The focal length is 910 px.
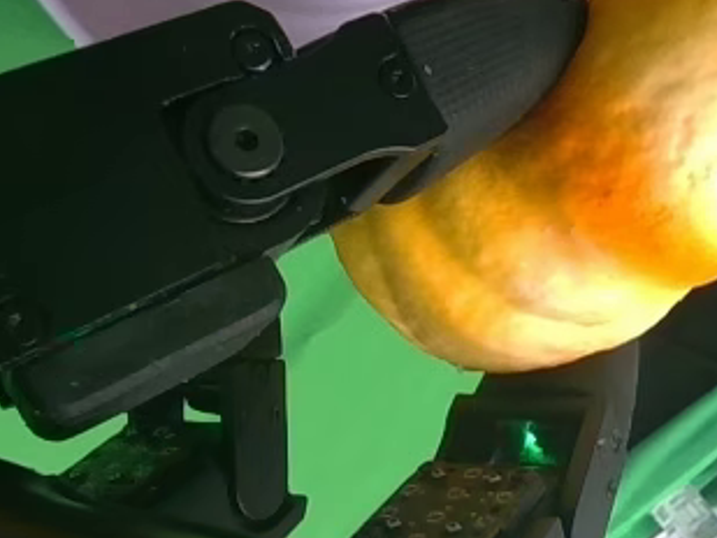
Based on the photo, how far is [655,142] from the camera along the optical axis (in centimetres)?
10.3

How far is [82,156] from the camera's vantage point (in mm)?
78

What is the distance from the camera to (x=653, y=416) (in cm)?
81.7

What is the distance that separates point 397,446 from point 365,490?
0.141 feet

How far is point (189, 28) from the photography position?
8.5 centimetres

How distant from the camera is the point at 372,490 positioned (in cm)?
52.8

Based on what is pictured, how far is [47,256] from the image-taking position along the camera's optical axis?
2.94 inches

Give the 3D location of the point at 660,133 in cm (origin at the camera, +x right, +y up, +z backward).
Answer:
(3.5, 1.6, -10.3)

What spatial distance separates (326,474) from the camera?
461 millimetres

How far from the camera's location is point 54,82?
3.12 inches

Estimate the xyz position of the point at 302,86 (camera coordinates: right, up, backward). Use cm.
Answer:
(-0.5, 1.6, -8.5)

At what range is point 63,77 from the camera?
3.14 inches

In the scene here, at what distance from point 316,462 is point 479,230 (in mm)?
344

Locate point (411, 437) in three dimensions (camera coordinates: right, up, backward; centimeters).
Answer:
(3.0, -9.4, -49.5)

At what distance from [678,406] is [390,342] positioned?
0.52 metres

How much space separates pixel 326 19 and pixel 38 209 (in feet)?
0.49
